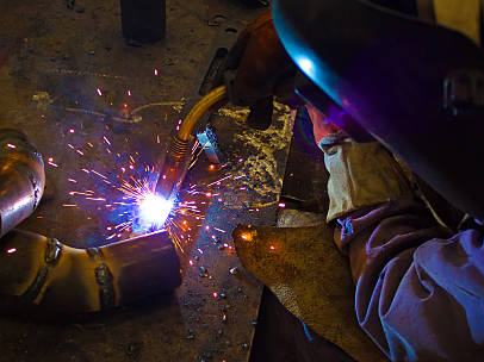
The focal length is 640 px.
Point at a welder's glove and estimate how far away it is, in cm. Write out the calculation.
Pixel: (258, 70)
Endpoints: (258, 126), (264, 12)
Size in pixels = √((264 - 258)² + (126 - 12)²) = 114 px
True size ≈ 10.5 cm
Depth = focal length × true size / size in pixels = 640 × 10.5 / 114 = 58.9 cm
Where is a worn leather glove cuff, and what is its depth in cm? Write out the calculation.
Pixel: (360, 175)
Endpoints: (320, 147), (410, 193)
Size in pixels = √((410 - 320)² + (193 - 147)²) = 101 px
True size ≈ 9.5 cm
Depth = focal length × true size / size in pixels = 640 × 9.5 / 101 = 60.2 cm
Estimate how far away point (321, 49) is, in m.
0.408
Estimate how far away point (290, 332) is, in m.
0.642
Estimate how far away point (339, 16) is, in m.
0.398
